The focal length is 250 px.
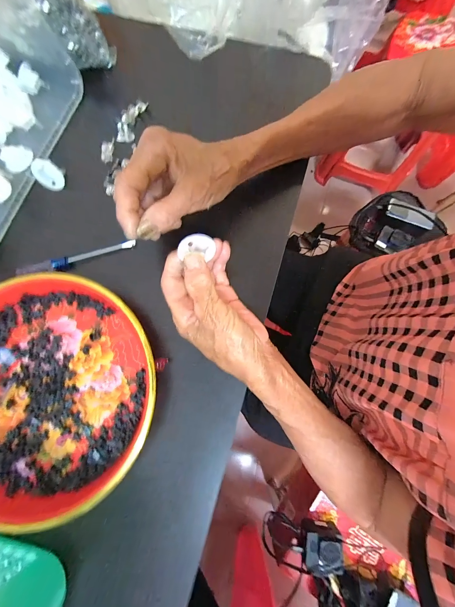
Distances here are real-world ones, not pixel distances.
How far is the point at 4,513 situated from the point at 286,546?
59.3 centimetres

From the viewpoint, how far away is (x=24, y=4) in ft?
0.829

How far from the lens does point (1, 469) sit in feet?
0.755

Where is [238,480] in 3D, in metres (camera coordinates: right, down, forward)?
(0.045, 0.724, 1.002)

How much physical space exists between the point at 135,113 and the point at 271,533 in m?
0.839

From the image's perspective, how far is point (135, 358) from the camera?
9.92 inches

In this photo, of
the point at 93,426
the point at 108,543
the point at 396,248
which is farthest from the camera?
the point at 396,248

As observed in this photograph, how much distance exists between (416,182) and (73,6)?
1.330m

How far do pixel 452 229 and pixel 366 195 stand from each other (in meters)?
0.506

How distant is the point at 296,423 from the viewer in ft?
0.755

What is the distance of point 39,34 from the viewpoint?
0.278m

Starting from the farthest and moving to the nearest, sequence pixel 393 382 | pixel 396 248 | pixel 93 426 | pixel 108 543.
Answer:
pixel 396 248 → pixel 108 543 → pixel 93 426 → pixel 393 382

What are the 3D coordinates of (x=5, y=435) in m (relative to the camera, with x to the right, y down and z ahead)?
(-0.218, 0.130, 0.241)

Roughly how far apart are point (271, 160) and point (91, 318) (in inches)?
9.78

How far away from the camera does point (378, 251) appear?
0.654 meters

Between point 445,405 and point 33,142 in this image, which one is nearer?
point 445,405

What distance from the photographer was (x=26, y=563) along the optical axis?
0.669ft

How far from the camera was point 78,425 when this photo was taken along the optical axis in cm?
24.0

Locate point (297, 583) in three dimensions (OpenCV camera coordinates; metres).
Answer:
(0.165, 0.657, 0.575)

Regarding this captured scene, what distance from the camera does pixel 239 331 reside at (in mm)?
199

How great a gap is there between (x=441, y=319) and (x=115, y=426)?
0.993 feet

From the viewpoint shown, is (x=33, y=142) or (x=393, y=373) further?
(x=33, y=142)

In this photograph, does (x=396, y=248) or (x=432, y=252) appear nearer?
(x=432, y=252)
